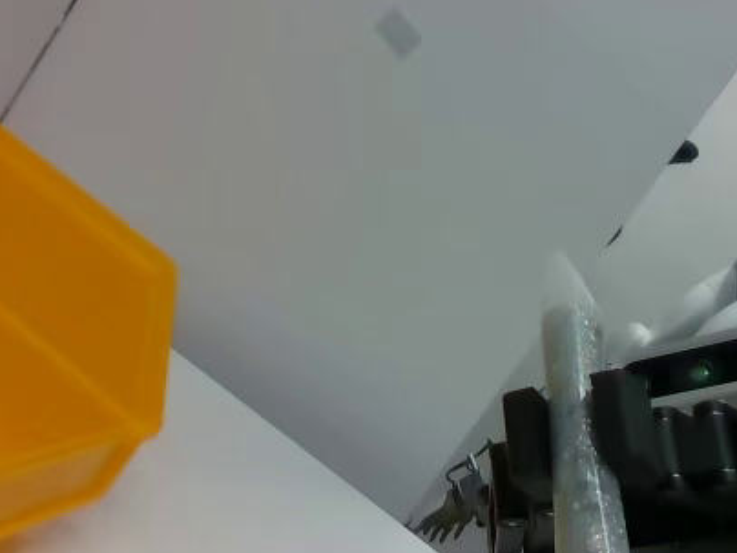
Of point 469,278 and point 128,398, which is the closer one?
point 128,398

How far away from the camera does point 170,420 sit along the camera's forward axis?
647 mm

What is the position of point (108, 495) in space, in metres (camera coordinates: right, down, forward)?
(-0.122, 0.103, 0.523)

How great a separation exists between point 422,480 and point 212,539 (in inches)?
11.39

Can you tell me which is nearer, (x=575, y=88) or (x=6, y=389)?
(x=6, y=389)

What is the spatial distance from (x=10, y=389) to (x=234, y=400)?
0.930 ft

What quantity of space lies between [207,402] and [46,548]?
0.253m

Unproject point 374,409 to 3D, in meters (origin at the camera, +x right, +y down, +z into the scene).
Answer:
(0.005, 0.097, 0.808)

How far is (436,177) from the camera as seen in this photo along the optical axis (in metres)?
0.778

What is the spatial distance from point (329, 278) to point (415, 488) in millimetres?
167

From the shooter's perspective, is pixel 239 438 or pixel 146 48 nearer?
pixel 239 438

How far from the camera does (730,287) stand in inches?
78.81

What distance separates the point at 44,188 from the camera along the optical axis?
1.531 ft

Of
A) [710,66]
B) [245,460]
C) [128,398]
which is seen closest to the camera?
[128,398]

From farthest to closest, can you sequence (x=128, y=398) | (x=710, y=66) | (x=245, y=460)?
(x=710, y=66) > (x=245, y=460) > (x=128, y=398)

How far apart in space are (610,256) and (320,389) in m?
1.680

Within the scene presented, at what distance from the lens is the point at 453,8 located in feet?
2.486

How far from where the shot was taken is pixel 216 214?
2.598 feet

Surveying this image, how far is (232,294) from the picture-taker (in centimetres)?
80.0

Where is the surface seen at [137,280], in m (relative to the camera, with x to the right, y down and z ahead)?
(-0.095, 0.001, 0.455)

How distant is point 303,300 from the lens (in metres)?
0.798

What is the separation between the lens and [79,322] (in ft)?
1.517

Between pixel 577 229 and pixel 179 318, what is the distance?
0.955 ft
